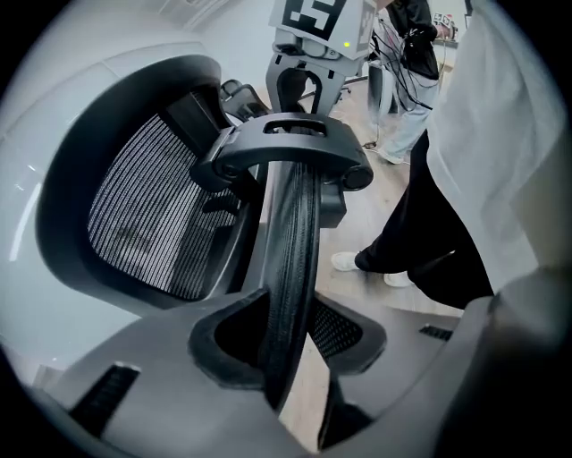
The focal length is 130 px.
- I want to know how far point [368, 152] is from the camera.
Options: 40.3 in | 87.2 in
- 40.3 in
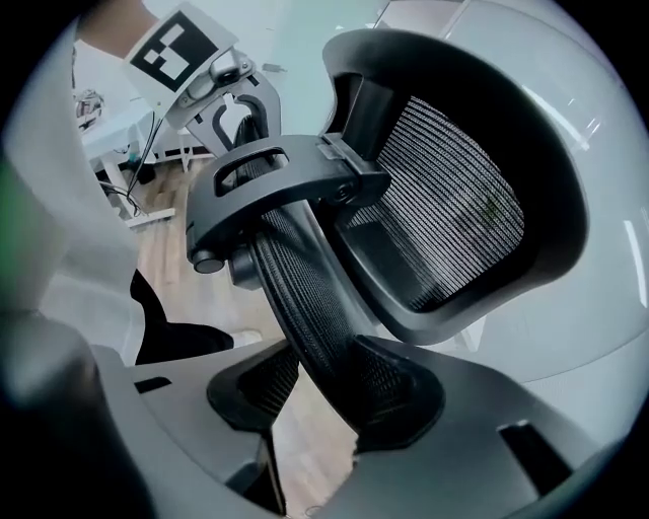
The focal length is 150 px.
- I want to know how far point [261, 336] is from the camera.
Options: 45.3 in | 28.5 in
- 28.5 in
